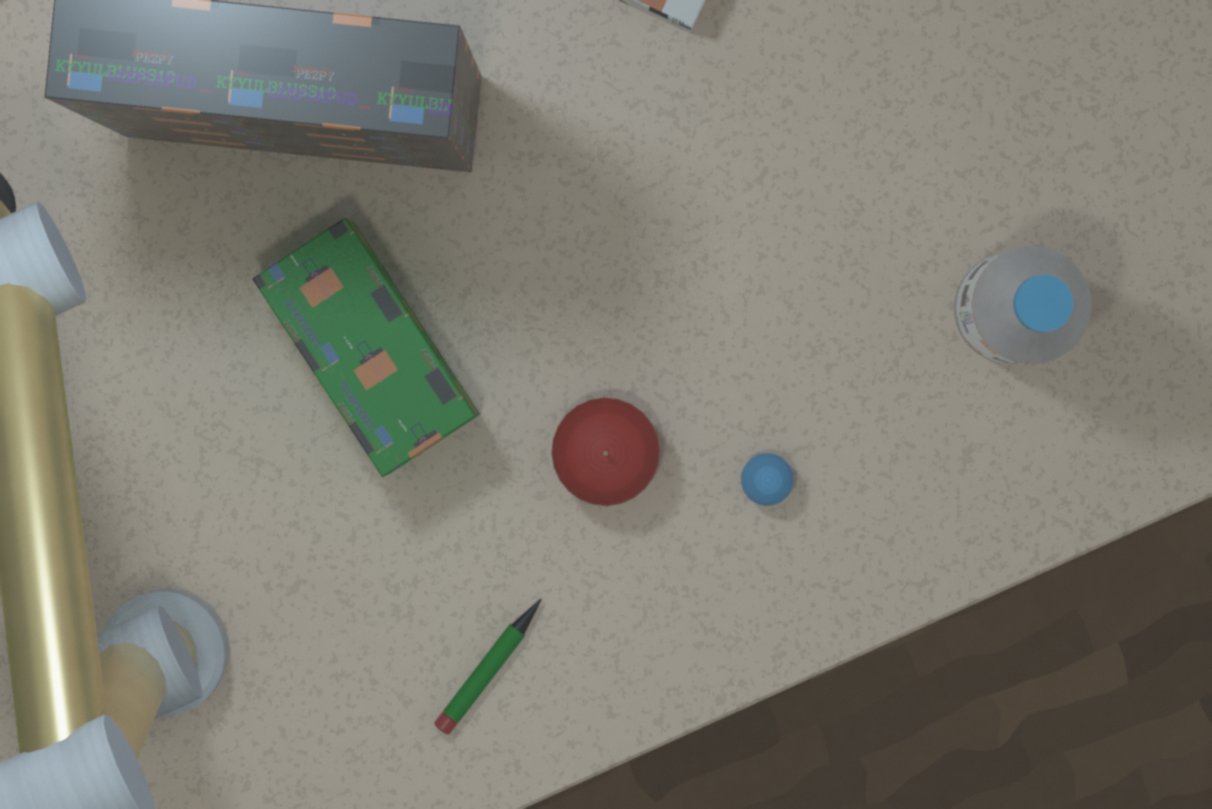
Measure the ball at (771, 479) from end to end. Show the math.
Real size ≈ 2.9 cm
Opposite edges: (740, 479), (793, 479)
Apparent size = 793 - 740 = 53 px
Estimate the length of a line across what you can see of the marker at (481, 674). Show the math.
Real size ≈ 9.4 cm
Opposite edges: (440, 729), (541, 598)
Apparent size = √((541 - 440)² + (729 - 598)²) = 165 px
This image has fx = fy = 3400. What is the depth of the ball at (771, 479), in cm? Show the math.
Depth = focal length · real size / apparent size = 3400 · 2.9 / 53 = 186.0 cm
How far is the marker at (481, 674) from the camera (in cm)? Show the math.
Depth = focal length · real size / apparent size = 3400 · 9.4 / 165 = 193.7 cm
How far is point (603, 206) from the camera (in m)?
1.943
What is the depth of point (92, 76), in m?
1.657
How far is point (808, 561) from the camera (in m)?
1.945
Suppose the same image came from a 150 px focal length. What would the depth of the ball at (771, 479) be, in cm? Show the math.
Depth = focal length · real size / apparent size = 150 · 2.9 / 53 = 8.2 cm
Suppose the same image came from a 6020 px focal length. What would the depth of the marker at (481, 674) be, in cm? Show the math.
Depth = focal length · real size / apparent size = 6020 · 9.4 / 165 = 343.0 cm
